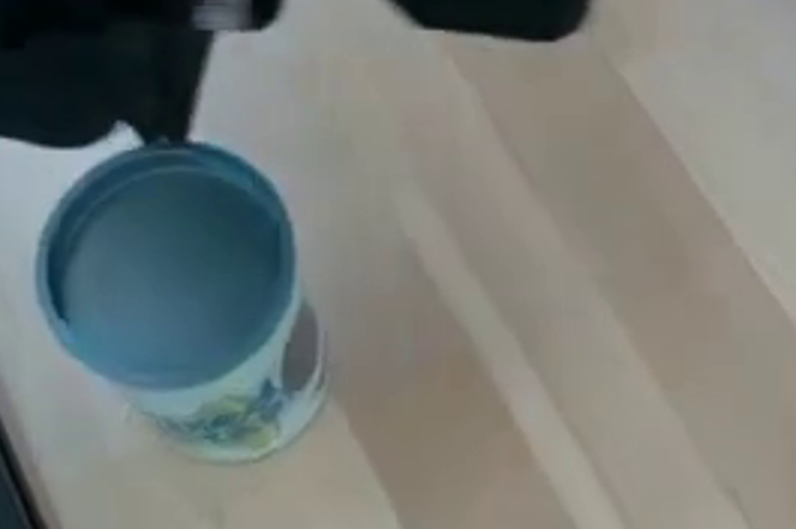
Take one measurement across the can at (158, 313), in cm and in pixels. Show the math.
Actual span ≈ 5.7 cm
Opposite edges: (61, 341), (296, 275)
Span in the image = √((296 − 61)² + (341 − 275)²) = 244 px
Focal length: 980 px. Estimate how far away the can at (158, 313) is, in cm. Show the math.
Depth = focal length × actual span / span in the image = 980 × 5.7 / 244 = 22.9 cm
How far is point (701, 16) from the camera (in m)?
0.350
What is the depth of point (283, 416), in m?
0.289
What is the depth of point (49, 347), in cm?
32.5
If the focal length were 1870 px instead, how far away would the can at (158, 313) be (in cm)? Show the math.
Depth = focal length × actual span / span in the image = 1870 × 5.7 / 244 = 43.7 cm
